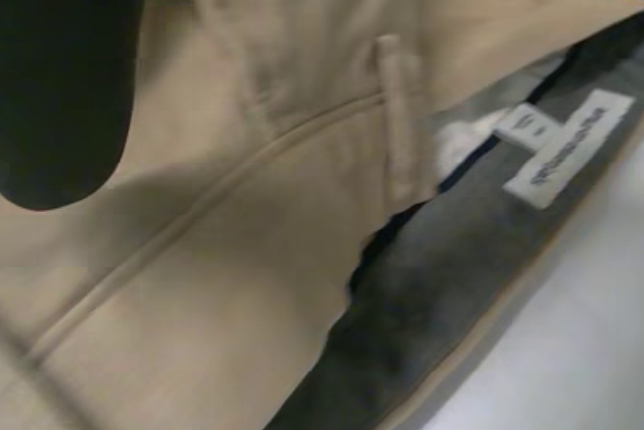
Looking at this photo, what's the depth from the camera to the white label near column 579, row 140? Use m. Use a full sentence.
The white label near column 579, row 140 lies at roughly 0.243m from the camera.
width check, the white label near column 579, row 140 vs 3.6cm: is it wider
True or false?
false
